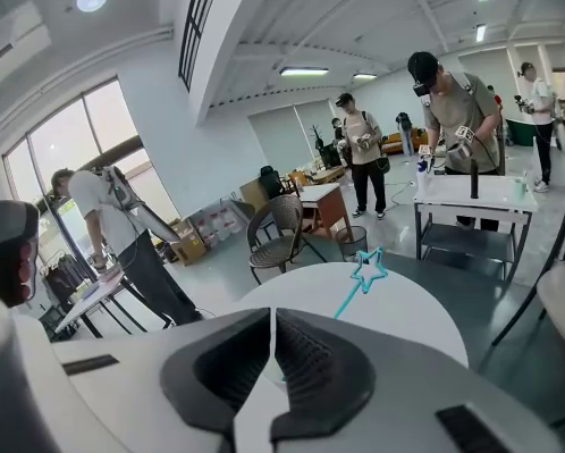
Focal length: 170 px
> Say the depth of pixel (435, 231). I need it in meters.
In this image, the depth of pixel (435, 231) is roughly 1.045 m.
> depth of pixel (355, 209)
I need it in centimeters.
The range from the camera to pixel (355, 209) is 285.5 cm.
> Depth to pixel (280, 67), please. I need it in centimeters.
Looking through the camera, pixel (280, 67) is about 252.9 cm away.
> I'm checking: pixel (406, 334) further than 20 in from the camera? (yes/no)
No.
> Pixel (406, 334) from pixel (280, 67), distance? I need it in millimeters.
The direct distance between pixel (406, 334) and pixel (280, 67) works out to 3938 mm.
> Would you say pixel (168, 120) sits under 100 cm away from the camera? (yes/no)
No.
